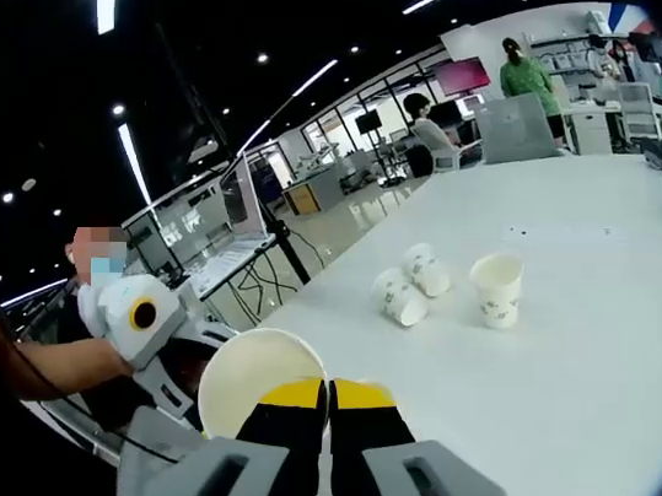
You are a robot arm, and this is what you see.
the raised cup at column 252, row 375 depth estimate	0.4 ft.
the spot at column 446, row 403 depth estimate	0.8 ft.
the spot at column 313, row 199 depth estimate	16.3 ft.
